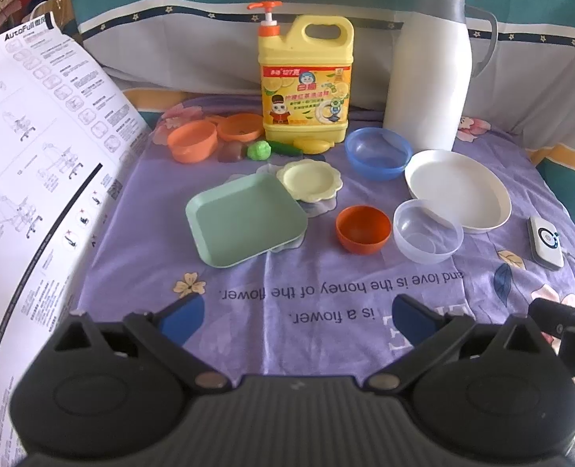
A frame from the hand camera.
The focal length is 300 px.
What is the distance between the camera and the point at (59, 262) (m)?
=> 0.344 m
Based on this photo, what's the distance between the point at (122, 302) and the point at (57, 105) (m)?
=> 0.419 m
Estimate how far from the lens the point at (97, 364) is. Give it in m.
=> 0.059 m
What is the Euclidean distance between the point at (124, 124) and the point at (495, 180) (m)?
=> 0.761 m
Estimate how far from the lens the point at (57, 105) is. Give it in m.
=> 0.399 m
